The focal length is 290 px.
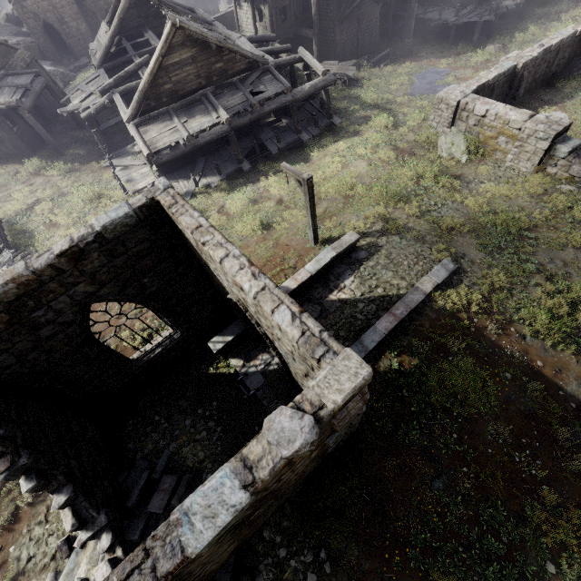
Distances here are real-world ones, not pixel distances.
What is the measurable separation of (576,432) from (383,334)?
4678 mm

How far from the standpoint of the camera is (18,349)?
6.23 m

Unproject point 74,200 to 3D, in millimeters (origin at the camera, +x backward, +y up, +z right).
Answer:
(-16922, 5262, -12559)

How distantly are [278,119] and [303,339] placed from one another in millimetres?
19508

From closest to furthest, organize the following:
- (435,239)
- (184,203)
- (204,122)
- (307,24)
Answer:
(184,203) → (435,239) → (204,122) → (307,24)

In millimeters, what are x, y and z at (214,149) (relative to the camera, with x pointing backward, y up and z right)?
(-18359, 8922, -4791)

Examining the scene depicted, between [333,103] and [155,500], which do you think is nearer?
[155,500]

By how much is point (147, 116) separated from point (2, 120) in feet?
38.9

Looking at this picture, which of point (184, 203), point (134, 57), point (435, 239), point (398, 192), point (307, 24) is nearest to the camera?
point (184, 203)

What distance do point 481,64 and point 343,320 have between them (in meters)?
25.9

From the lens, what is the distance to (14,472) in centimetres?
570

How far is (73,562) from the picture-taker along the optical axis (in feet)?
22.3

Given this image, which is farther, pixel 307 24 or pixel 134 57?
pixel 307 24

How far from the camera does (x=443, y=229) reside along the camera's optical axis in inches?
439

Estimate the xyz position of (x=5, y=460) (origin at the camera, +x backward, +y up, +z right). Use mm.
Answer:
(-5496, -3220, -5384)

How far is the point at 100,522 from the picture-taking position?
6.32 m

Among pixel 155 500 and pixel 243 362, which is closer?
pixel 155 500

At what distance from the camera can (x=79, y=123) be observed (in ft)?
76.2

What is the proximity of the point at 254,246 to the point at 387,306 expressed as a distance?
263 inches

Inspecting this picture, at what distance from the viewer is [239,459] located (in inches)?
130

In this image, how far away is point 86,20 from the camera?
34938mm

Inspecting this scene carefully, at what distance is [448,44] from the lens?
25672 mm

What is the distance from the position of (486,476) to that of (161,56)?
66.6 ft
